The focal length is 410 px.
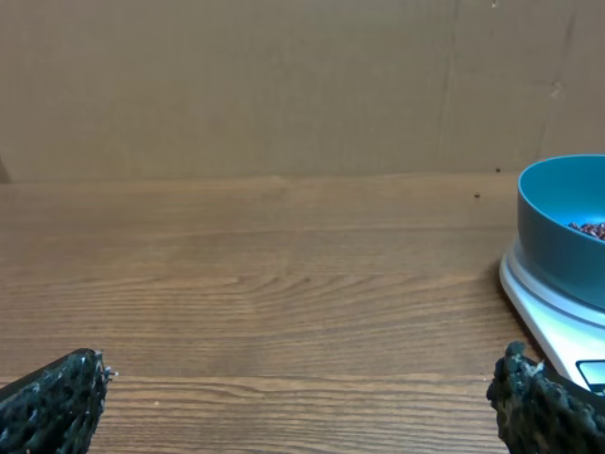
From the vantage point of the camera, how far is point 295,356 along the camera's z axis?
0.313 meters

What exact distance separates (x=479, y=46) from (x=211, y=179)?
412 mm

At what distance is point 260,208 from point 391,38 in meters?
0.276

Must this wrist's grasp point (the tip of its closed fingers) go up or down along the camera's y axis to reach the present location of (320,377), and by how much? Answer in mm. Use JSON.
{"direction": "down", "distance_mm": 75}

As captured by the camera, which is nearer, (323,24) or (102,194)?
(323,24)

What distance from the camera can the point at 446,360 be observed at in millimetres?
303

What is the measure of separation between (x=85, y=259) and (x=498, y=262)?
17.09 inches

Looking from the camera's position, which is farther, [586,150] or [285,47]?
[586,150]

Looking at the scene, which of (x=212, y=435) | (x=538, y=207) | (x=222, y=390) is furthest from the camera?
(x=538, y=207)

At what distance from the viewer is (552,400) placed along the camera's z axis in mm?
76

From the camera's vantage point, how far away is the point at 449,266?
1.319ft

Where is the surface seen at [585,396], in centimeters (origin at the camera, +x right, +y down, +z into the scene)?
(5.0, 3.0, 7.2)

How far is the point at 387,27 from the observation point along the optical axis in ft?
1.692

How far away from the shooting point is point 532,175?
13.74 inches

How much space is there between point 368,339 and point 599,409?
26.3 cm

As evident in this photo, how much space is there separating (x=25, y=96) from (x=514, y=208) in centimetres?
68.1

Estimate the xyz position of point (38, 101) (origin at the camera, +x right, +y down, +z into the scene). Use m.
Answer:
(-0.379, -0.180, 0.586)

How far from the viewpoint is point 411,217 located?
491 millimetres

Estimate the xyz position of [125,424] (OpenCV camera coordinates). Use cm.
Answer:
(-11.7, 13.1, 27.0)

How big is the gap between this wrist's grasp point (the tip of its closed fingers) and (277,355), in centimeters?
23.0

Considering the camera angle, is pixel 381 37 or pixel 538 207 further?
pixel 381 37

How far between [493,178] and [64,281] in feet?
1.809

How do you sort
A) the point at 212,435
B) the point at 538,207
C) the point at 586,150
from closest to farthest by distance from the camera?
the point at 212,435, the point at 538,207, the point at 586,150

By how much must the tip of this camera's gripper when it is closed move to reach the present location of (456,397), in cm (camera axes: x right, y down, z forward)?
(10.5, 8.2, 18.0)

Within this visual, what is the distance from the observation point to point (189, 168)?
627 millimetres

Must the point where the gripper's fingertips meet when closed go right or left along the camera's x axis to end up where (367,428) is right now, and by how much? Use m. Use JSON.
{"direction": "right", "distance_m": 0.041}

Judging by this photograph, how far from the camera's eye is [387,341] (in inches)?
12.66
